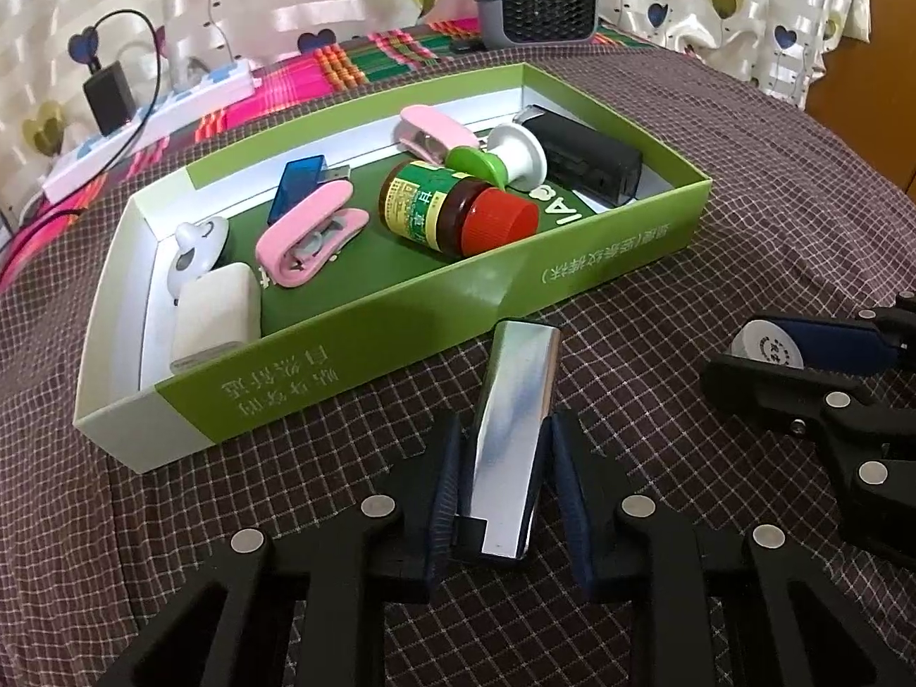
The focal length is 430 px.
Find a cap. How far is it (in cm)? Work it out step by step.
Location: (497, 219)
Opposite edges: (462, 228), (534, 204)
Size in the image = sqrt((534 - 462)**2 + (228 - 204)**2) = 76 px
Real size ~ 2.6 cm
Distance from the camera = focal length * real size / size in the image = 430 * 2.6 / 76 = 14.7 cm
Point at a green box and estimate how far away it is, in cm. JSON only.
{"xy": [149, 425], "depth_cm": 9.3}
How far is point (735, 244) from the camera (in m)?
0.179
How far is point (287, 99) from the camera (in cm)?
29.8
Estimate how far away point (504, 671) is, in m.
0.081
